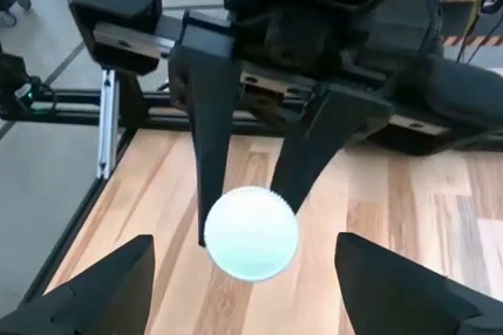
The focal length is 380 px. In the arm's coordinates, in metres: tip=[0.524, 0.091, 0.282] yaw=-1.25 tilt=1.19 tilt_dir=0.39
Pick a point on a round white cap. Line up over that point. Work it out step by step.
Round white cap: at (251, 236)
Where the gripper would land: (241, 247)
Error right in the picture ≈ 0.003 m
Error up in the picture ≈ 0.002 m
Picture right, in the arm's axes = (cos(yaw), sin(yaw)) = (cos(-1.25), sin(-1.25)) = (0.315, -0.949)
Picture up, in the arm's axes = (-sin(yaw), cos(yaw)) = (0.949, 0.315)
Move = error right * picture right + error up * picture up = 0.003 * (0.315, -0.949) + 0.002 * (0.949, 0.315) = (0.003, -0.002) m
Goal = tip + move = (0.524, 0.091) + (0.003, -0.002) = (0.527, 0.089) m
Distance to move = sqrt(0.003^2 + (-0.002)^2) = 0.004 m
Already lined up (within 0.02 m)? 0.004 < 0.02, so yes
